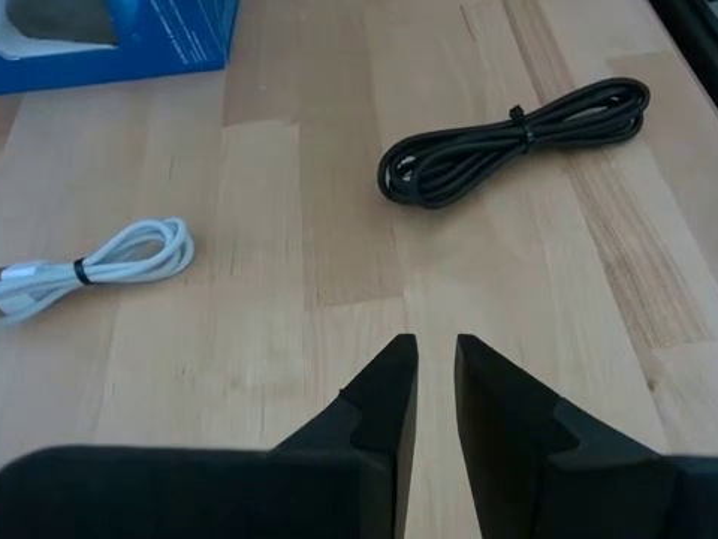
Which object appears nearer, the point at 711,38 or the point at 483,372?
the point at 483,372

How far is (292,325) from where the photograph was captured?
236mm

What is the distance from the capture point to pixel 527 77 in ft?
0.985

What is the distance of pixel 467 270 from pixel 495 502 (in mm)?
169

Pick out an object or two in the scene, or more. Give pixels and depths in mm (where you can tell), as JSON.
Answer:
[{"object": "blue box", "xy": [89, 36], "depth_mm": 324}, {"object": "black coiled cable", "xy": [515, 138]}]

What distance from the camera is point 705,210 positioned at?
0.234 metres

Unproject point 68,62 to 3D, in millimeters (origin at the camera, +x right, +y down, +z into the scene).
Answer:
(-193, -138, 335)

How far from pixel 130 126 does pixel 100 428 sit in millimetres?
197

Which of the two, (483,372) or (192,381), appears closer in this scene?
(483,372)

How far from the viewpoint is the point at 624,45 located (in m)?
0.304

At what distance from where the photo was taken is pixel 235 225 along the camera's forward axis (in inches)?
10.68

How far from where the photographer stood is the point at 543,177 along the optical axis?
0.259 meters

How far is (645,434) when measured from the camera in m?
0.187

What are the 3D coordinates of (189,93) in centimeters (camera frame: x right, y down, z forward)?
(-11.4, -11.8, 33.5)

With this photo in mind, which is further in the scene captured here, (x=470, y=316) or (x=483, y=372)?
(x=470, y=316)

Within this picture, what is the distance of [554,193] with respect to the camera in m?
0.252

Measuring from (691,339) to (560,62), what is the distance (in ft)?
0.634

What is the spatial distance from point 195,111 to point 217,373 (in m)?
0.183
